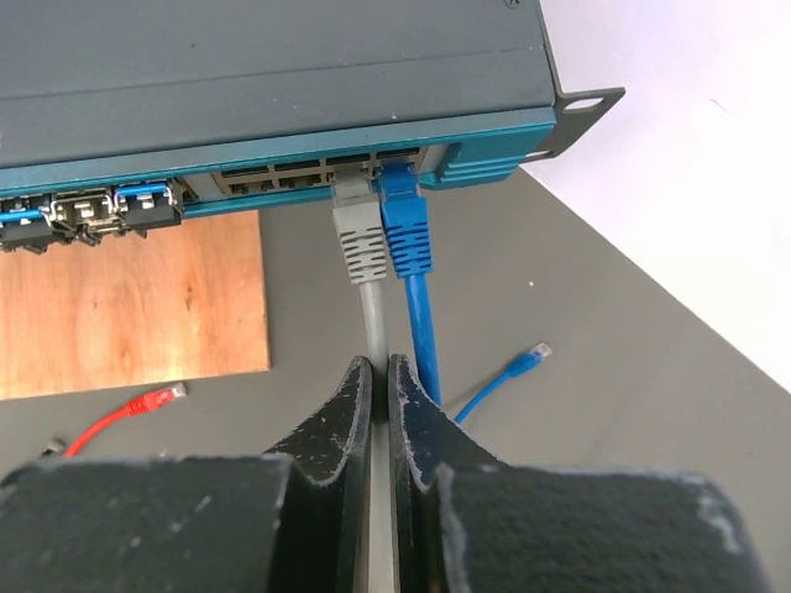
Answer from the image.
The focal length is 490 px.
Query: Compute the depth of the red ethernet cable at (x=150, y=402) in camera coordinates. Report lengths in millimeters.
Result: Roughly 377 mm.
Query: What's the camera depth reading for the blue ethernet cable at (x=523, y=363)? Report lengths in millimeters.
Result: Roughly 427 mm.
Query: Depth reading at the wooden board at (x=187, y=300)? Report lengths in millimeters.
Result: Roughly 391 mm.
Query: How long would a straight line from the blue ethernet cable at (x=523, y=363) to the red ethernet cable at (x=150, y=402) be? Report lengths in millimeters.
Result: Roughly 310 mm.
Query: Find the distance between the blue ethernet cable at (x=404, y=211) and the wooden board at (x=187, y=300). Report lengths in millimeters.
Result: Roughly 306 mm.
